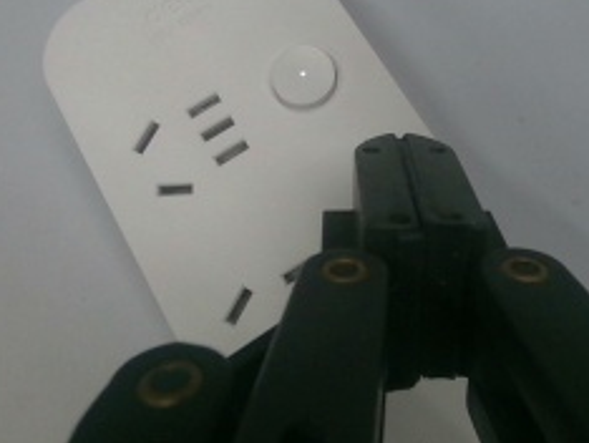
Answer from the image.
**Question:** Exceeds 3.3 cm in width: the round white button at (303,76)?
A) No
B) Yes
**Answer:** A

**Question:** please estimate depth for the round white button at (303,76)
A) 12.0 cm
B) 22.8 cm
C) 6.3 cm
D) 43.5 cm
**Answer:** A

